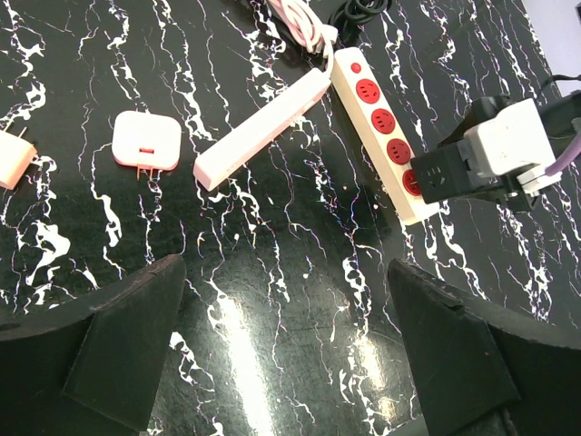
Using a heat-style depth colormap where near is light and far is dark, would the white power strip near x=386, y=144 or the plug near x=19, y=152 be the darker patch? Answer the plug or the white power strip.
the white power strip

If the arm on the image's right takes whichever of the two is further right, which does it take, the white power strip or the pink square adapter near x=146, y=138?
the white power strip

Of the gripper's right or left sides in the wrist camera view, which one lacks the pink square adapter?
right

Seen from the reverse side of a transparent slide of this photo, which side of the plug is the white power strip on: right or left?
left

